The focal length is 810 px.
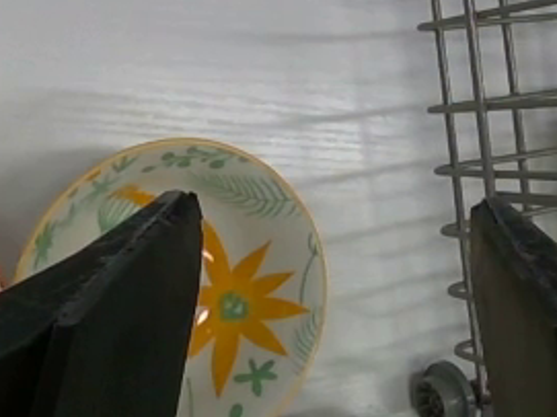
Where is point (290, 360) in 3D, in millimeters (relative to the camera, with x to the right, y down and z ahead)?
(6, 60, 333)

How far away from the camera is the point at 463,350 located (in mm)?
423

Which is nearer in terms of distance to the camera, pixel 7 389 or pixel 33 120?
pixel 7 389

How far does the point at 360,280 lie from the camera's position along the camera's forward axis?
0.40m

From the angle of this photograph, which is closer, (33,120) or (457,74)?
(33,120)

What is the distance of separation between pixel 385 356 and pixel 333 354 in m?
0.03

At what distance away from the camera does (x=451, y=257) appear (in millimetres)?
425

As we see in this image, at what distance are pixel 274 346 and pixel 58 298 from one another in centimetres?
24.5

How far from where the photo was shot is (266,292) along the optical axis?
345 mm

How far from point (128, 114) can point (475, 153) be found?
18.9 centimetres

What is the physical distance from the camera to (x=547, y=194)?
0.44 m

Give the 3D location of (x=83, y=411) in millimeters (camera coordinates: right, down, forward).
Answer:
(-21, 22, 95)

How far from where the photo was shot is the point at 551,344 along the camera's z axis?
82 millimetres

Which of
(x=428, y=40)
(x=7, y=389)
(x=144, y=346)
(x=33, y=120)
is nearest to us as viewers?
(x=7, y=389)

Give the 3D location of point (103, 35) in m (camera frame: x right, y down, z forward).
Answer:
(-0.072, -0.073, 0.340)

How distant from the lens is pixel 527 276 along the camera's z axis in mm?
99

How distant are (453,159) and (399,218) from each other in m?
0.04

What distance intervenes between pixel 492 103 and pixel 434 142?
42 millimetres

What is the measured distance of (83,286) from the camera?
10.2 centimetres

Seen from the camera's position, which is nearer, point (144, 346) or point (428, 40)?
point (144, 346)

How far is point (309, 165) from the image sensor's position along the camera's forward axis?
15.14 inches

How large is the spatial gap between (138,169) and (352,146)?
12.1 cm

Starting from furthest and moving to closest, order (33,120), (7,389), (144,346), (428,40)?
(428,40) > (33,120) > (144,346) > (7,389)
